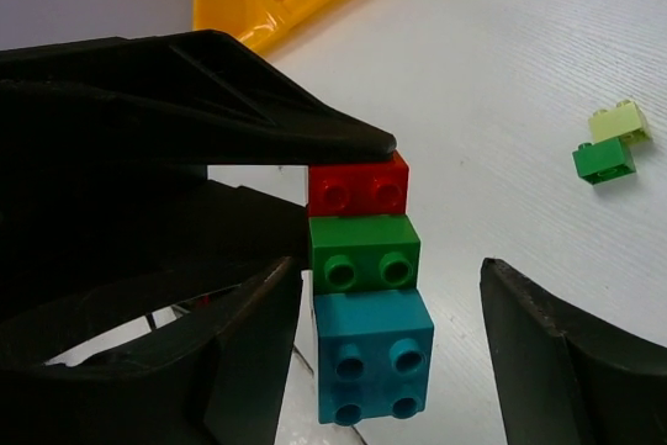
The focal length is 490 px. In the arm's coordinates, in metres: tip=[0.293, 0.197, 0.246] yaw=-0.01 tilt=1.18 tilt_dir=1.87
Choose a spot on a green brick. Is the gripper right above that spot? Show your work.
Green brick: pixel (359, 253)
Spot straight below the gripper: (389, 266)
Gap right in the picture ≈ 0.002 m
Gap up in the picture ≈ 0.002 m
Picture right, in the arm's axes = (cos(yaw), sin(yaw)) = (cos(-0.01), sin(-0.01)) = (1.000, -0.010)
Picture up, in the arm's axes = (-sin(yaw), cos(yaw)) = (0.010, 1.000)
Move = gap right × picture right + gap up × picture up = 0.002 × (1.000, -0.010) + 0.002 × (0.010, 1.000) = (0.002, 0.002) m
New position = tip + move = (0.293, 0.197) + (0.002, 0.002) = (0.295, 0.199) m
Length of the move = √(0.002² + 0.002²) = 0.003 m
Lined up (within 0.02 m)? 0.003 < 0.02, so yes
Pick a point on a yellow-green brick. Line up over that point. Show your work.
Yellow-green brick: pixel (621, 121)
Spot straight below the gripper: (389, 266)
Gap right in the picture ≈ 0.030 m
Gap up in the picture ≈ 0.107 m
Picture right, in the arm's axes = (cos(yaw), sin(yaw)) = (cos(-0.01), sin(-0.01)) = (1.000, -0.010)
Picture up, in the arm's axes = (-sin(yaw), cos(yaw)) = (0.010, 1.000)
Move = gap right × picture right + gap up × picture up = 0.030 × (1.000, -0.010) + 0.107 × (0.010, 1.000) = (0.031, 0.107) m
New position = tip + move = (0.293, 0.197) + (0.031, 0.107) = (0.324, 0.304) m
Length of the move = √(0.031² + 0.107²) = 0.111 m
Lined up before the move (within 0.02 m)? 0.111 ≥ 0.02, so no
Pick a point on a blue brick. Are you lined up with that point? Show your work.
Blue brick: pixel (375, 335)
Spot straight below the gripper: (389, 266)
Gap right in the picture ≈ 0.010 m (measured parallel to the ground, though from here the point appears left of the landing spot)
Gap up in the picture ≈ -0.020 m
Picture right, in the arm's axes = (cos(yaw), sin(yaw)) = (cos(-0.01), sin(-0.01)) = (1.000, -0.010)
Picture up, in the arm's axes = (-sin(yaw), cos(yaw)) = (0.010, 1.000)
Move = gap right × picture right + gap up × picture up = 0.010 × (1.000, -0.010) + (-0.020) × (0.010, 1.000) = (0.010, -0.020) m
New position = tip + move = (0.293, 0.197) + (0.010, -0.020) = (0.303, 0.177) m
Length of the move = √(0.010² + (-0.020)²) = 0.022 m
Lined up (within 0.02 m)? 0.022 ≥ 0.02, so no
